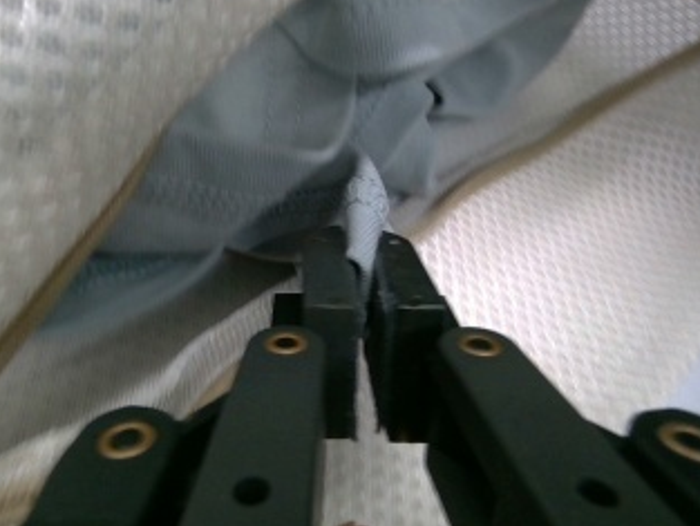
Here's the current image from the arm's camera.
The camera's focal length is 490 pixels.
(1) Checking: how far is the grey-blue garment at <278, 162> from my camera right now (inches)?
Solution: approximately 4 inches
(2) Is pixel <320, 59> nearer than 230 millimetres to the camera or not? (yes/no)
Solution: yes
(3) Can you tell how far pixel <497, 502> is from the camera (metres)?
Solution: approximately 0.06 metres
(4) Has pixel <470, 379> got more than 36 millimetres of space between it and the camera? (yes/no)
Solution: yes
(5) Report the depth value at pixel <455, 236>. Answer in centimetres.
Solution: approximately 14 centimetres
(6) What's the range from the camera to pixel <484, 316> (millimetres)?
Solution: approximately 130 millimetres
